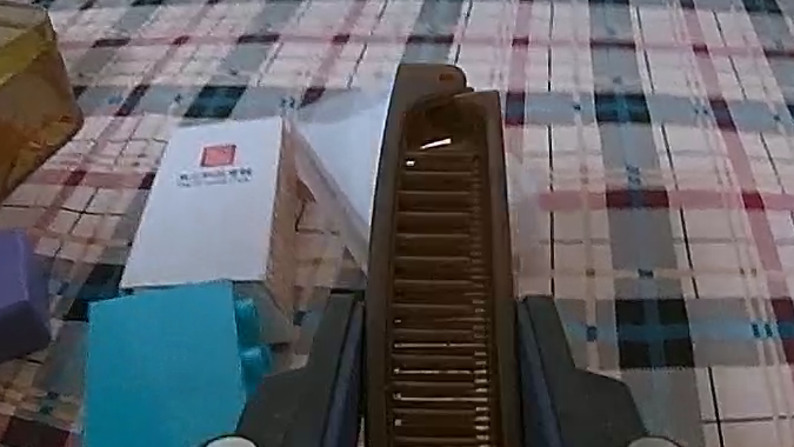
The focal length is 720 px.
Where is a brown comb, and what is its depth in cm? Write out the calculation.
Pixel: (440, 284)
Edge pixels: (367, 318), (512, 312)
Apparent span = √((512 − 367)² + (318 − 312)²) = 145 px
Real span ≈ 2.3 cm
Distance = focal length × real span ÷ apparent span = 720 × 2.3 ÷ 145 = 11.4 cm
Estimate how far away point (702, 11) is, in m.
0.347
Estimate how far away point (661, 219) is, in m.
0.225
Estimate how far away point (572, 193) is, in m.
0.238
